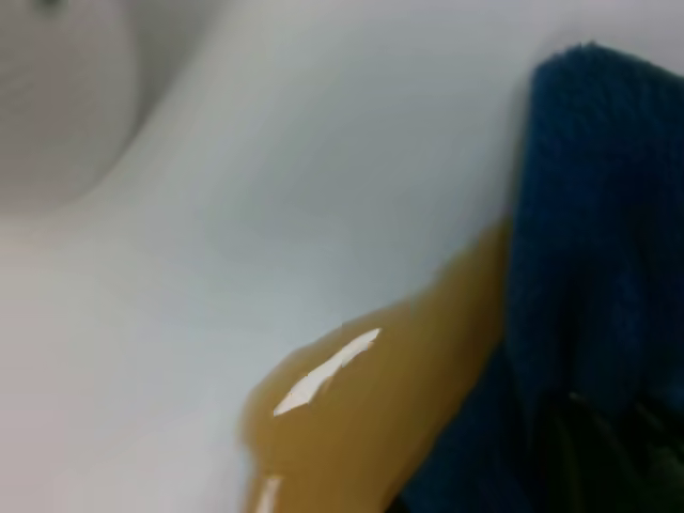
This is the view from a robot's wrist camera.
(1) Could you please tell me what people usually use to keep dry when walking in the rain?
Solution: An umbrella or a raincoat
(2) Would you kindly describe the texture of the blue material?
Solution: Soft and fuzzy, like terry cloth
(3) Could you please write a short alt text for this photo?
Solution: A blurry close-up of a blue cloth beside a glossy brown patch on a white surface.
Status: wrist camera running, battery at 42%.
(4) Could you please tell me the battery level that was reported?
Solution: 42%
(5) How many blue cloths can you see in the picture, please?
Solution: There is one blue cloth.
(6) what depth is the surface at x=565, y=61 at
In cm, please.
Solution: 13.3cm
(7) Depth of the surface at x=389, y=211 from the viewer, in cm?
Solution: 13.2cm
